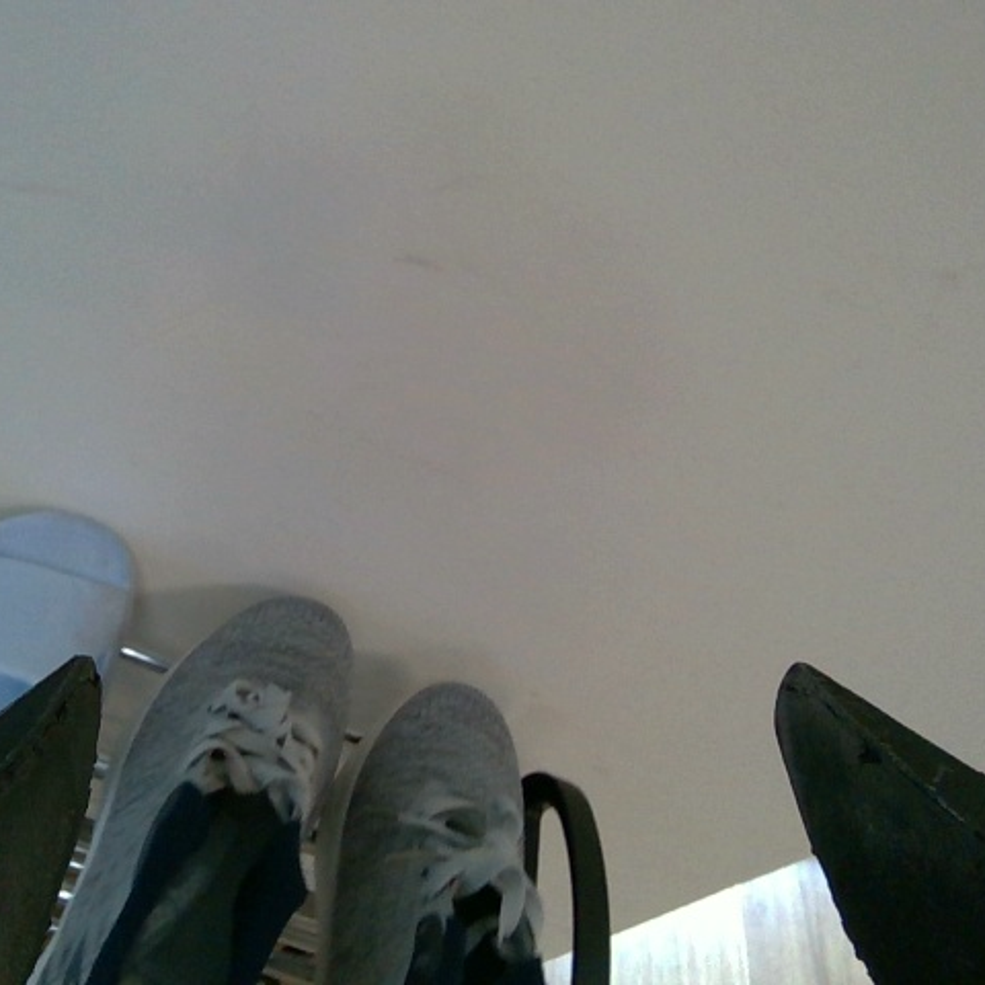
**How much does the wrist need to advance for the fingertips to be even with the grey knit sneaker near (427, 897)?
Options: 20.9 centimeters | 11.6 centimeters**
11.6 centimeters

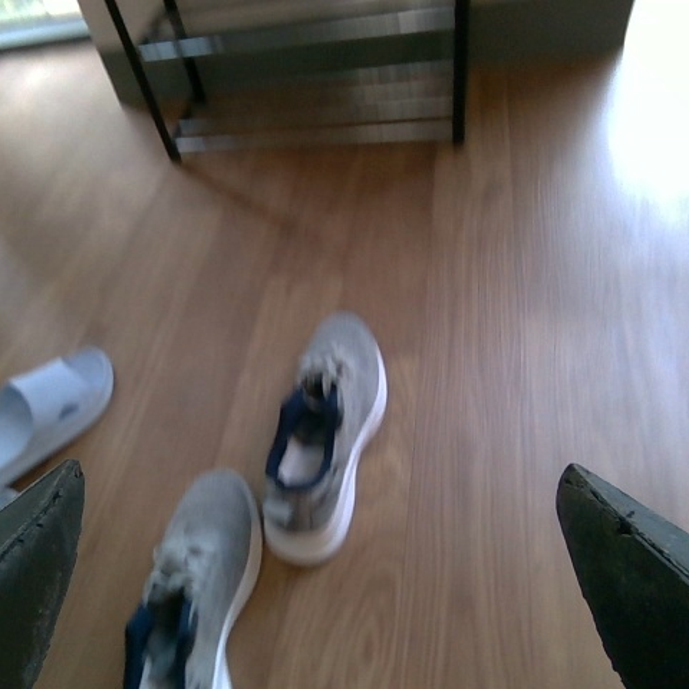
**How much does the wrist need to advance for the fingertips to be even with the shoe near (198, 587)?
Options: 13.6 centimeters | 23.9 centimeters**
23.9 centimeters

